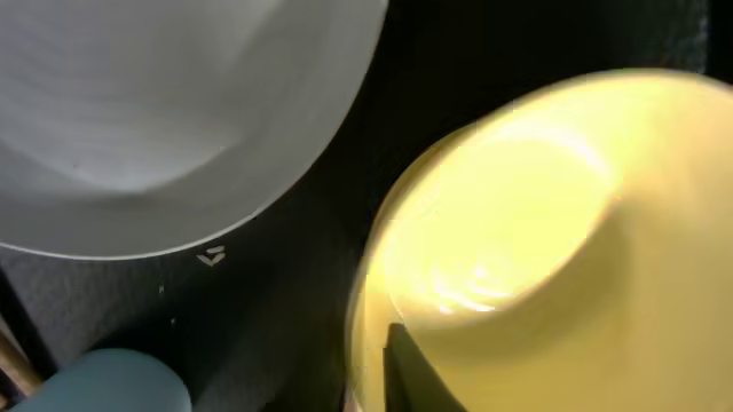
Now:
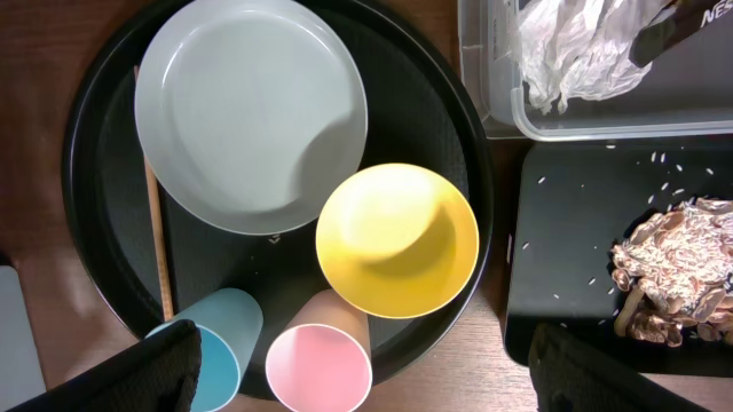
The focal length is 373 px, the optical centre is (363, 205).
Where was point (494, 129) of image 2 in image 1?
out of view
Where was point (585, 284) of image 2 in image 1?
out of view
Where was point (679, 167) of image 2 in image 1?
out of view
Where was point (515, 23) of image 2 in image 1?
out of view
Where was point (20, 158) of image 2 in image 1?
out of view
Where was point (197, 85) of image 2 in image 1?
out of view
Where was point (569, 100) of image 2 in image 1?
out of view
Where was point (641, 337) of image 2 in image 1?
out of view
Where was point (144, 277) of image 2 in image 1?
out of view
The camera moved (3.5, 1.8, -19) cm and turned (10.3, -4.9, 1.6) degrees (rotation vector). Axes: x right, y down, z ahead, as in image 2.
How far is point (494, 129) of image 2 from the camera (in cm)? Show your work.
In image 1: out of view, so can't triangulate
Estimated depth ~ 29.7 cm
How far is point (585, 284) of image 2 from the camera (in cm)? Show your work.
In image 1: out of view, so can't triangulate
Estimated depth ~ 31.9 cm
